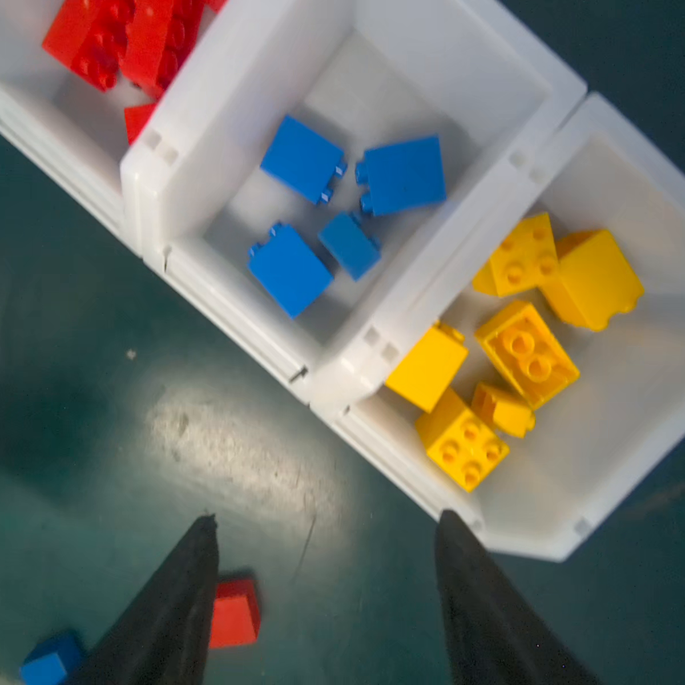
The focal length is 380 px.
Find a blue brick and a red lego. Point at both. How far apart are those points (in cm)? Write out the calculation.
Blue brick: at (302, 160), depth ~ 21.6 cm
Red lego: at (233, 631), depth ~ 25.9 cm
Offset in the image plane ~ 28.2 cm
Depth offset = 25.9 - 21.6 = 4.3 cm
Straight-line distance = sqrt(offset in the image plane**2 + depth offset**2) = sqrt(28.2**2 + 4.3**2) = 28.5 cm
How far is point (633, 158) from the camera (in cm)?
15.4
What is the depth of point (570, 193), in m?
0.197
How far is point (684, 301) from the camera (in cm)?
19.3
